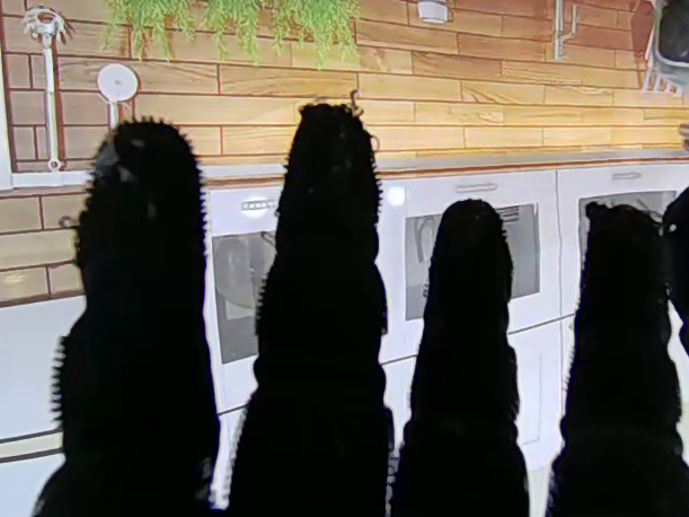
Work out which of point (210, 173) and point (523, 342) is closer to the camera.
point (210, 173)
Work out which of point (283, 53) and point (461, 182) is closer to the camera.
point (283, 53)
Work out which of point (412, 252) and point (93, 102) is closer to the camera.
point (93, 102)
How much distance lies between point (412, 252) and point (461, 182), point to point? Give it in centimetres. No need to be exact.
11 centimetres
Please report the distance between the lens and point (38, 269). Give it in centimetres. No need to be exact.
52 centimetres
